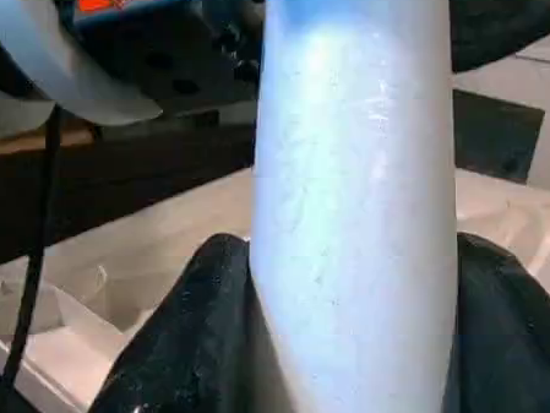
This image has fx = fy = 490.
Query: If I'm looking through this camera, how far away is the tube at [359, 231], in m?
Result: 0.083
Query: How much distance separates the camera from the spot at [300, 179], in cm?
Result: 9.0
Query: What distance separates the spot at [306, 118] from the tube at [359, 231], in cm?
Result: 2.5
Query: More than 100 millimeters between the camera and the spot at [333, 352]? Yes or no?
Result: No
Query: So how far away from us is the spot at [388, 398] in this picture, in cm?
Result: 7.6
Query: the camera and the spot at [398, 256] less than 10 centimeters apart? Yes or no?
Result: Yes
